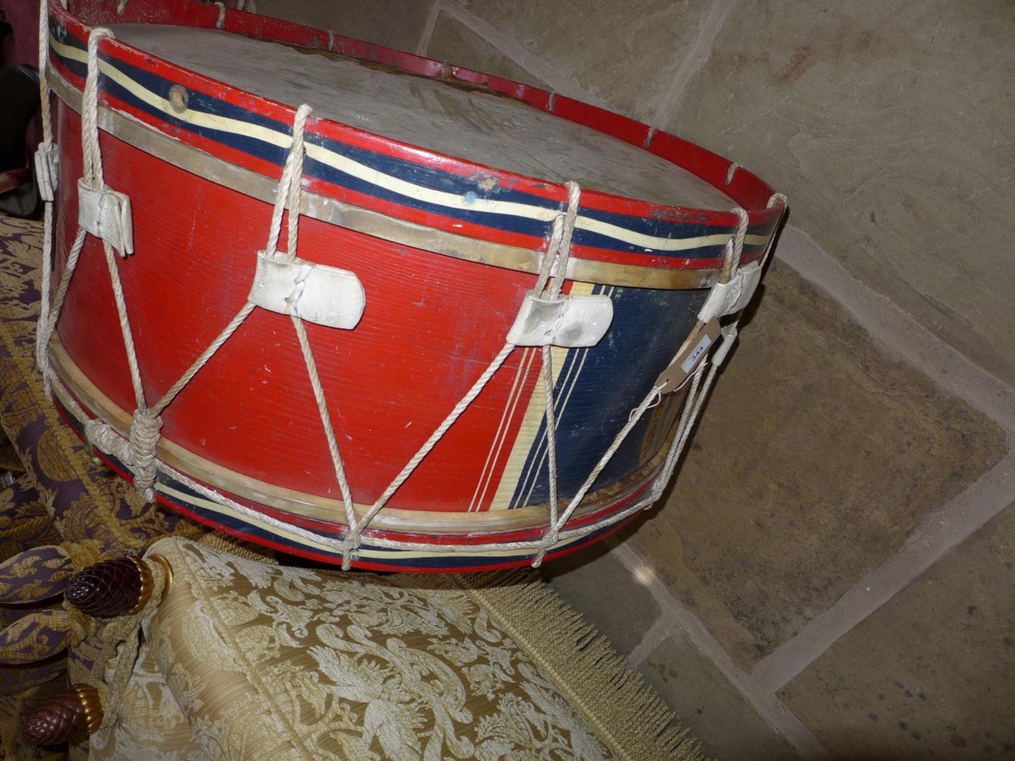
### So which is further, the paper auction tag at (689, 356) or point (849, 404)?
point (849, 404)

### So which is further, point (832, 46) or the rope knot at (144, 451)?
point (832, 46)

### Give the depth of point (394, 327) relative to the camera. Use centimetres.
~70.3 centimetres

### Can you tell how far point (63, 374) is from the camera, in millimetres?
~851 millimetres

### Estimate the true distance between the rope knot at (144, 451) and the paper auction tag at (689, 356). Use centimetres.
~53.0 centimetres

